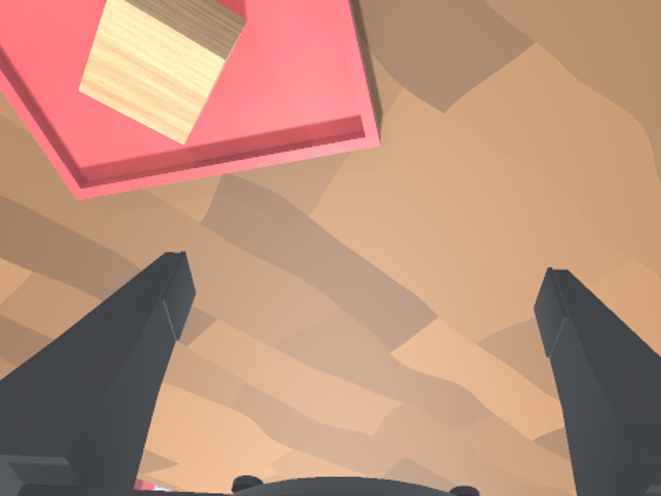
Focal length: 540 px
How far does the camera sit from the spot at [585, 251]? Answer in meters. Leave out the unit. 0.336
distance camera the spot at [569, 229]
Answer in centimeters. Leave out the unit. 32.6
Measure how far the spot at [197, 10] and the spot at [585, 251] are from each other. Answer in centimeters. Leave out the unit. 26.3
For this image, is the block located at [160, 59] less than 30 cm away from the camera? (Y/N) Y
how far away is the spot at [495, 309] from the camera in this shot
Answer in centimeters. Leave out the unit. 37.6
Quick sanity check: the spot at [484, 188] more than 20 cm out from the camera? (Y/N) Y
